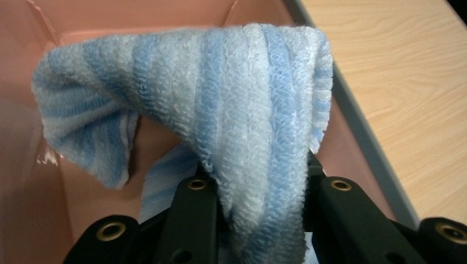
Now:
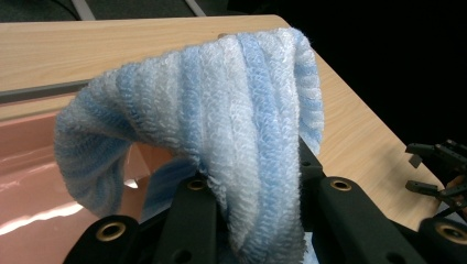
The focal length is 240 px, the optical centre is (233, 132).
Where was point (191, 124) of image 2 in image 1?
moved
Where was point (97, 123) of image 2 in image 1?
moved
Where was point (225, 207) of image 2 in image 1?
moved
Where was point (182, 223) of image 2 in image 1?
on the gripper
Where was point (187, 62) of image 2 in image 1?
moved
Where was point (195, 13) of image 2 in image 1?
out of view
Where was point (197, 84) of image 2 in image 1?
moved
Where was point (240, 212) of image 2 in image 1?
moved
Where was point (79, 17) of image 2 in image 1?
out of view
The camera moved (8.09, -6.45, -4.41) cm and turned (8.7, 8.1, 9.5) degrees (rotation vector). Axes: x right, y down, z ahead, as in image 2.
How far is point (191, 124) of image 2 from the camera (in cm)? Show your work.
In image 1: it moved, so can't triangulate
Depth by eye ≈ 7.2 cm
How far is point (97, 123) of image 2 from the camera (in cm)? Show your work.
In image 1: it moved, so can't triangulate
Depth by eye ≈ 8.4 cm
